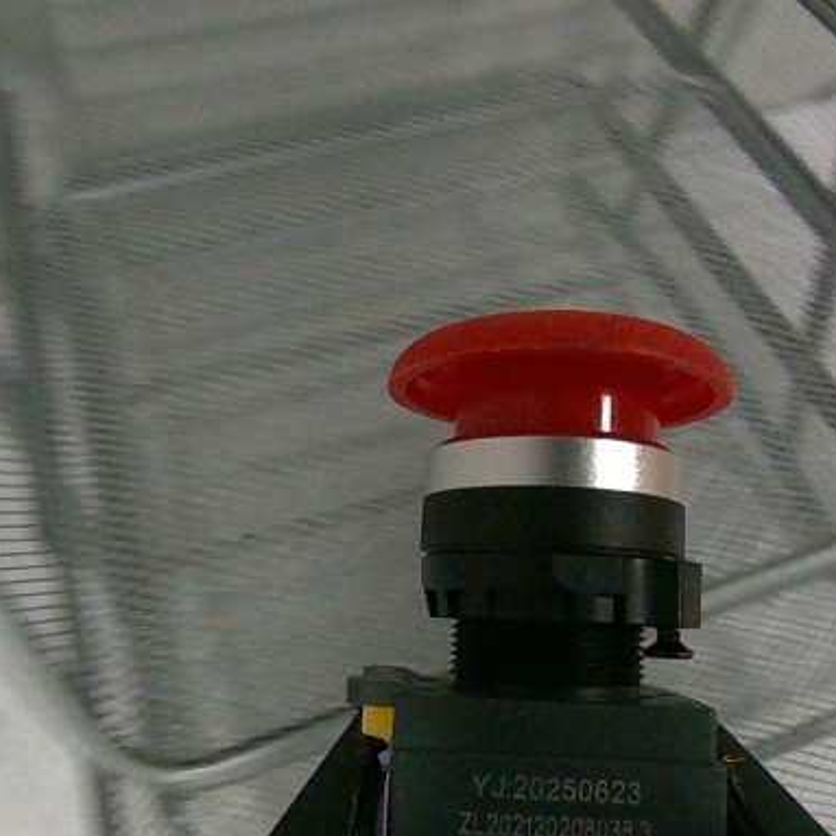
Width-wise, the button near (555, 391) comes in at 0.012 meters.
The actual length of the button near (555, 391) is close to 0.035 meters.
The distance from the camera to the button near (555, 391) is 0.085 meters.
